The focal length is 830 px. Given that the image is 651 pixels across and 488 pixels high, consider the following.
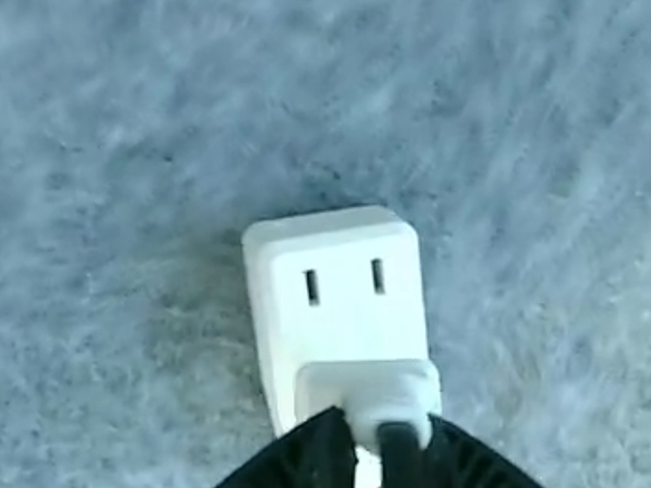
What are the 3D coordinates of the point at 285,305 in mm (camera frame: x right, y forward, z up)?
(-7, 151, -11)

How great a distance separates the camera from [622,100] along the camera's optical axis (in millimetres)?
170

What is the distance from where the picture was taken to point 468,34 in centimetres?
16.0

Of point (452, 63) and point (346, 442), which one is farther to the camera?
point (452, 63)

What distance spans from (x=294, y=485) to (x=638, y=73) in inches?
4.51

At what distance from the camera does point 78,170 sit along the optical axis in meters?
0.155

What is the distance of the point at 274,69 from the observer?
15.6cm

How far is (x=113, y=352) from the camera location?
0.164m

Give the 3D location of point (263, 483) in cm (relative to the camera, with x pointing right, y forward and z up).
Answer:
(-0.8, 10.7, -3.0)

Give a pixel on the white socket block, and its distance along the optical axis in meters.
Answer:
(337, 304), 0.153 meters

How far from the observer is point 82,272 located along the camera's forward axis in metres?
0.159

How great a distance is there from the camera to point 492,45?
161 millimetres

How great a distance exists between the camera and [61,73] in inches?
5.93

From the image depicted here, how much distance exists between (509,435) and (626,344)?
0.034 m

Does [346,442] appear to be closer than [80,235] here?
Yes

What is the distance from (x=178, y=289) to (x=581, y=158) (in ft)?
0.282

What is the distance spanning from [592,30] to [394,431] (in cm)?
9.6

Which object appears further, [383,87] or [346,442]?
[383,87]
